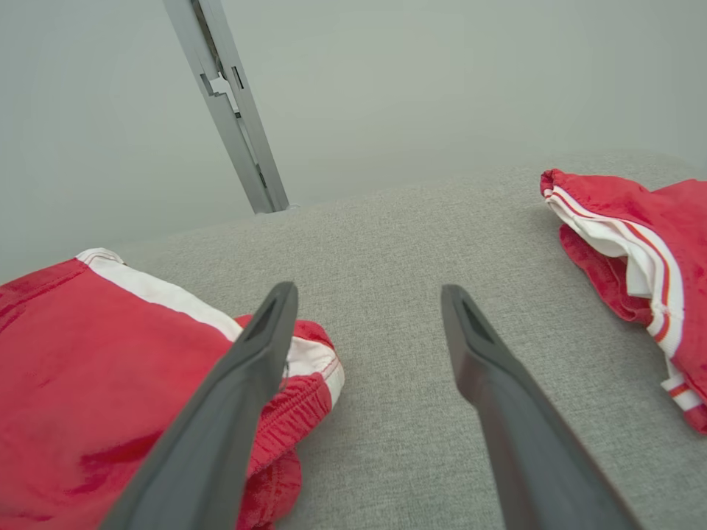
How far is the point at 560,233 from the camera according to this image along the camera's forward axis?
0.28m

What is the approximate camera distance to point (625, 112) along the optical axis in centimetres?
67.0

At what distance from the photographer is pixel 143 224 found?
0.75 metres

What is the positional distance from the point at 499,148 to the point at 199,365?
67.7 cm

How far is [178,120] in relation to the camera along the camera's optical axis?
0.64 m

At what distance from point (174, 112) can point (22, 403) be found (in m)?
0.57

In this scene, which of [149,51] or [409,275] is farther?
[149,51]

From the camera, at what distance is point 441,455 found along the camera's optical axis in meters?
0.18

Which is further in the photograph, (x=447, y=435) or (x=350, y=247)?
(x=350, y=247)

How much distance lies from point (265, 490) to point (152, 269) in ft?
0.94

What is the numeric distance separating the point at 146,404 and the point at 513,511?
0.18 metres

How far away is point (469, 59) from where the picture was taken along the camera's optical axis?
1.998ft

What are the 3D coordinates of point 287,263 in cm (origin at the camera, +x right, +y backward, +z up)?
(-5.8, -32.7, 0.1)

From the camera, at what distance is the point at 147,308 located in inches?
9.78

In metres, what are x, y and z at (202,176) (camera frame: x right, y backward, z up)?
(-0.290, -0.700, 0.170)

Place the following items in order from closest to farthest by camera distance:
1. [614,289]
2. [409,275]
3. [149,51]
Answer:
[614,289] < [409,275] < [149,51]

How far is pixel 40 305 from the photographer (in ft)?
0.86

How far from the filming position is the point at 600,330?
210mm

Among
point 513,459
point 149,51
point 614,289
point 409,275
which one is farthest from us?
point 149,51

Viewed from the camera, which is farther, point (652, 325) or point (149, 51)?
point (149, 51)

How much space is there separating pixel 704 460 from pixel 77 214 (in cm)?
93.4

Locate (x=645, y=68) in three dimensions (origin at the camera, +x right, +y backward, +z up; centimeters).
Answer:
(52.1, -62.8, 35.1)

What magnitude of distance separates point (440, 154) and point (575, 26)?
0.29 metres
